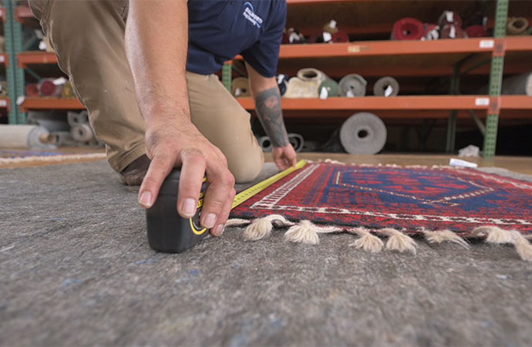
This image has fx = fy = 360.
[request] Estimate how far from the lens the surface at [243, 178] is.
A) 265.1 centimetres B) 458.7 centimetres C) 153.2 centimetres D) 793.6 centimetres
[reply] C
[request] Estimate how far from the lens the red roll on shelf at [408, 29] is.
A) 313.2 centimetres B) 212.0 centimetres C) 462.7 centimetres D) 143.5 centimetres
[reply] A
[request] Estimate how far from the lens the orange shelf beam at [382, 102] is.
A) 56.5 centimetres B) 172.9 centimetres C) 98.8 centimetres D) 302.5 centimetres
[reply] D
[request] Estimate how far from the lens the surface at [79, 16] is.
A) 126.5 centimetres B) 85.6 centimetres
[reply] A
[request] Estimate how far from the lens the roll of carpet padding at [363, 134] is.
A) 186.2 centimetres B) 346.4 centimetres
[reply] B
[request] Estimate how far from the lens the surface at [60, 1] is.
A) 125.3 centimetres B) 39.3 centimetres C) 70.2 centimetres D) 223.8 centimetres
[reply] A
